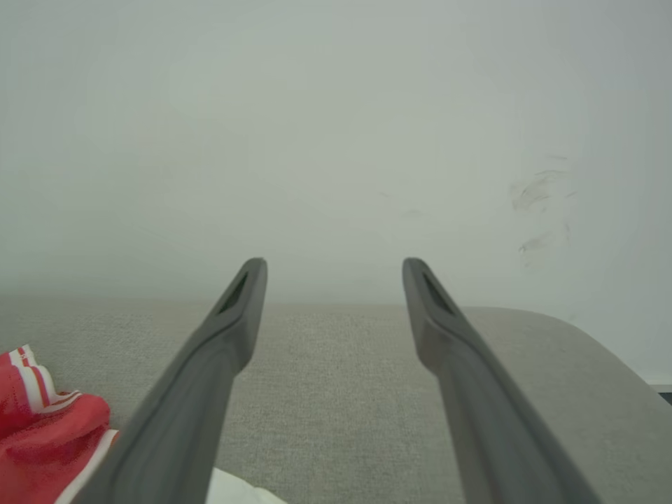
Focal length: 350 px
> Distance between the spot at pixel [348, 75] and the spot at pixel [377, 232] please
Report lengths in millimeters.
245 millimeters
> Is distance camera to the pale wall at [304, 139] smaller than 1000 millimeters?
yes
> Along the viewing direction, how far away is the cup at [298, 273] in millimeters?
not visible
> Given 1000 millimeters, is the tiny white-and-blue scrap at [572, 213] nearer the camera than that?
tiny white-and-blue scrap not visible
